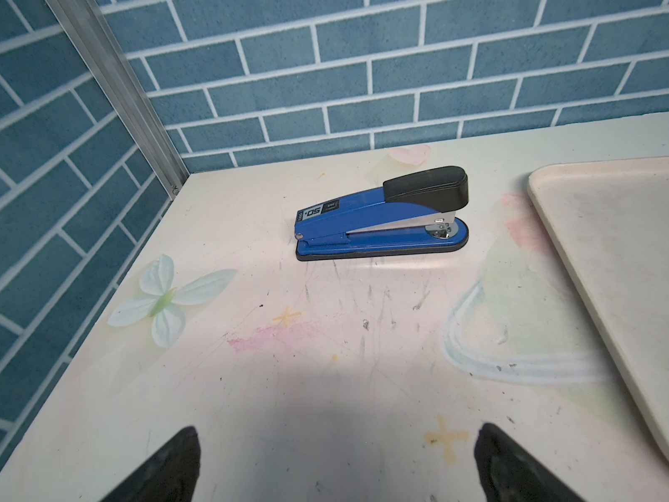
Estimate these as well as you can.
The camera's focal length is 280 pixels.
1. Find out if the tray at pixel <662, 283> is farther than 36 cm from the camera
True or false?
false
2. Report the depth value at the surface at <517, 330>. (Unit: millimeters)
Roughly 192 mm from the viewpoint.
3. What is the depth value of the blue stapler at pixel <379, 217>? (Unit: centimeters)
The camera is 23.2 cm from the blue stapler at pixel <379, 217>.
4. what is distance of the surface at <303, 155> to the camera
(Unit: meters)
Estimated at 0.424 m.
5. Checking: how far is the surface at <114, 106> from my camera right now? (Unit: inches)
Close to 14.9 in.
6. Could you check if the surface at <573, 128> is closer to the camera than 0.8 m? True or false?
true
